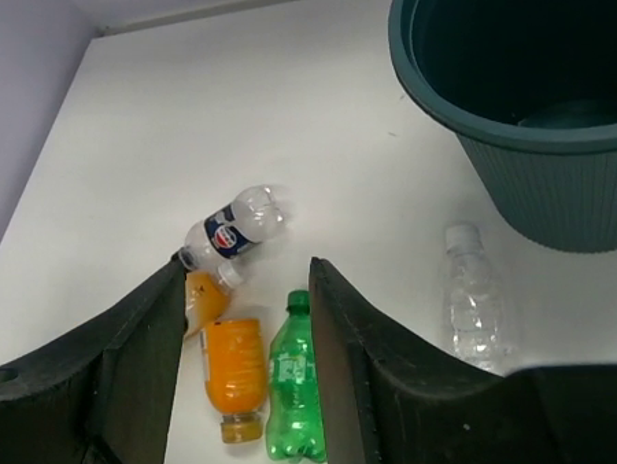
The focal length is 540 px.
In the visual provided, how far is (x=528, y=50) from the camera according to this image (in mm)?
483

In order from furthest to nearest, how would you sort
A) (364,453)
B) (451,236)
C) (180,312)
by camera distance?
(451,236), (180,312), (364,453)

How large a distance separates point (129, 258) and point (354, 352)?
0.68 m

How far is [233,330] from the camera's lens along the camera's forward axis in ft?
1.75

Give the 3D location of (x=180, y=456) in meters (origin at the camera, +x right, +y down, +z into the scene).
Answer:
(-0.137, 0.238, 0.579)

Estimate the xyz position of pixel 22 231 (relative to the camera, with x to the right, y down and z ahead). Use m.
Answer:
(-0.463, -0.001, 0.842)

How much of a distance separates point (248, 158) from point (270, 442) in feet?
1.16

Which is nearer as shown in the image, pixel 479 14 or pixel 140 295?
pixel 140 295

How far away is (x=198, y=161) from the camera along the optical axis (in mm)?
741

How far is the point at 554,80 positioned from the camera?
0.52 metres

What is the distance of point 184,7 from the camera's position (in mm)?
918

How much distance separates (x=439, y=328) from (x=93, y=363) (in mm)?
477

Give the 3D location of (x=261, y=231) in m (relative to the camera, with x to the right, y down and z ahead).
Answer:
(-0.053, -0.001, 0.601)

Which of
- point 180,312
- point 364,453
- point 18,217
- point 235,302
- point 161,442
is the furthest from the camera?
point 18,217

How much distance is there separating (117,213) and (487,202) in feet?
1.65

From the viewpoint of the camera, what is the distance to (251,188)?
61.7cm

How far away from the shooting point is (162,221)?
0.72 metres

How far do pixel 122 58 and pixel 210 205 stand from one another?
40.5 centimetres

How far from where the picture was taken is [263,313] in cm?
60.5

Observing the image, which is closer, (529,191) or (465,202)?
(529,191)

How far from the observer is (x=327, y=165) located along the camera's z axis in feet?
2.13

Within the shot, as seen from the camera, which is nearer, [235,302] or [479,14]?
[479,14]

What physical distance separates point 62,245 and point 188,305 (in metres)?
0.32
